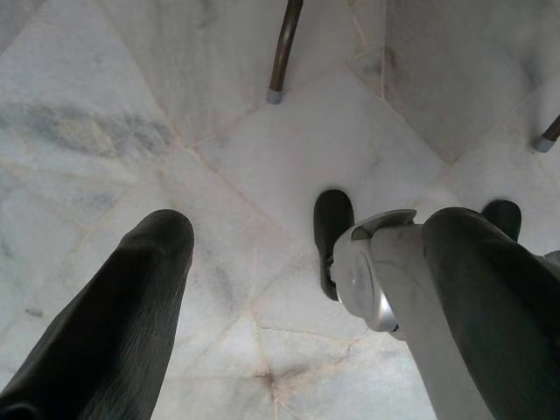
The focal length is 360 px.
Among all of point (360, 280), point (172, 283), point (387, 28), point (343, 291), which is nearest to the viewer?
point (172, 283)

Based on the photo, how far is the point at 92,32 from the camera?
0.58m

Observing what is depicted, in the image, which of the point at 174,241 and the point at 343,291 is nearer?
the point at 174,241

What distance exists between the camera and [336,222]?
57.4 centimetres

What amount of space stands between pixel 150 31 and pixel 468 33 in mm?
517

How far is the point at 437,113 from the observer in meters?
0.59

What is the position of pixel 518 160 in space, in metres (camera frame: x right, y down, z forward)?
(0.391, -0.081, 0.593)

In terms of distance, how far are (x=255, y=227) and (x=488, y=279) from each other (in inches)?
21.23

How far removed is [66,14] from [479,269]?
727 mm

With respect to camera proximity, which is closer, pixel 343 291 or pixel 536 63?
pixel 343 291

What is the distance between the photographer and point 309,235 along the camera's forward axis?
606 mm

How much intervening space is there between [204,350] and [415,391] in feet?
1.24

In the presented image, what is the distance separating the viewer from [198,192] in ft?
1.97

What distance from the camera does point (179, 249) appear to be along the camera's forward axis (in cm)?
8.8

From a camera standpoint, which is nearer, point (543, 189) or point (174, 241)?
point (174, 241)

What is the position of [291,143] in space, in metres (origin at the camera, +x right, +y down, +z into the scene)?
(0.013, -0.109, 0.592)

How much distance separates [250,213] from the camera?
603 millimetres

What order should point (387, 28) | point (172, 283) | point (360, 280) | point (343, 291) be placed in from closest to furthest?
point (172, 283) → point (360, 280) → point (343, 291) → point (387, 28)

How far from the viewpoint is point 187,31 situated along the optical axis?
1.900 feet

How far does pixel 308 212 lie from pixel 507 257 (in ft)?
1.73

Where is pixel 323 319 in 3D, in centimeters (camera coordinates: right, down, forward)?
(6.8, 19.2, 61.7)

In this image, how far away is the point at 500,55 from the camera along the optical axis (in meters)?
0.58

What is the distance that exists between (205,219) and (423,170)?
14.77 inches
